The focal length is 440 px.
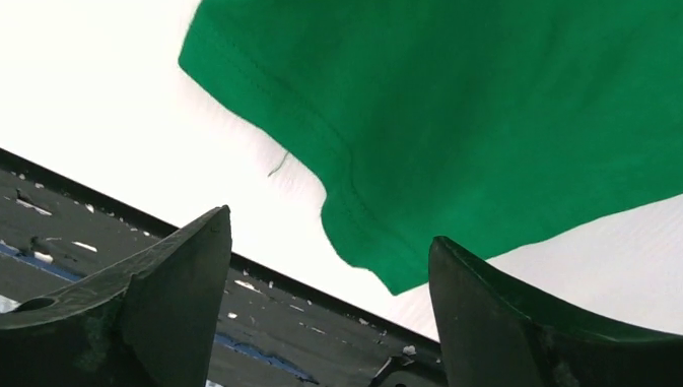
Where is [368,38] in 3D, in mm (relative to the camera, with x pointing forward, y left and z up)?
(154, -10, 55)

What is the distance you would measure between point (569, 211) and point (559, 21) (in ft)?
0.251

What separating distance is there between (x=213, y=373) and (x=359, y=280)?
132mm

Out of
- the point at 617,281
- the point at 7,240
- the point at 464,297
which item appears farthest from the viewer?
the point at 7,240

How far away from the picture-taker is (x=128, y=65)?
17.4 cm

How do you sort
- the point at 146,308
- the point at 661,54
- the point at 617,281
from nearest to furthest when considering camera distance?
the point at 146,308 → the point at 661,54 → the point at 617,281

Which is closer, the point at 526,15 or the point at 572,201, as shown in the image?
the point at 526,15

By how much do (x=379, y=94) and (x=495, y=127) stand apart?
45mm

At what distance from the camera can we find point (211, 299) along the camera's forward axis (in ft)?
0.423

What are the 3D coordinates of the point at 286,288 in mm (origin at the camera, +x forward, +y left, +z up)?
(233, 29, -51)

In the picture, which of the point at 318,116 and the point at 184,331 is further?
the point at 318,116

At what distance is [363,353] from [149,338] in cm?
18.4

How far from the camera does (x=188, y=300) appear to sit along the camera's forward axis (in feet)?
0.356

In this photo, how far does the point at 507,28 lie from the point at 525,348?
11.1cm

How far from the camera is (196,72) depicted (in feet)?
0.547

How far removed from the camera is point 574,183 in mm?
172

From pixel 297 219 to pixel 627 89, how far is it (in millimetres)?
139

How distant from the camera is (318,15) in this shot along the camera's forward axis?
151 mm

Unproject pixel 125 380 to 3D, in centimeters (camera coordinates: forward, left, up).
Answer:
(7.7, 3.8, -3.3)

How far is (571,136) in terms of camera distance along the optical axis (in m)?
0.162

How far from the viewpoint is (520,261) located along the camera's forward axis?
0.200 meters

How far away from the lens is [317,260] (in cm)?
21.9

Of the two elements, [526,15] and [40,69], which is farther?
[40,69]
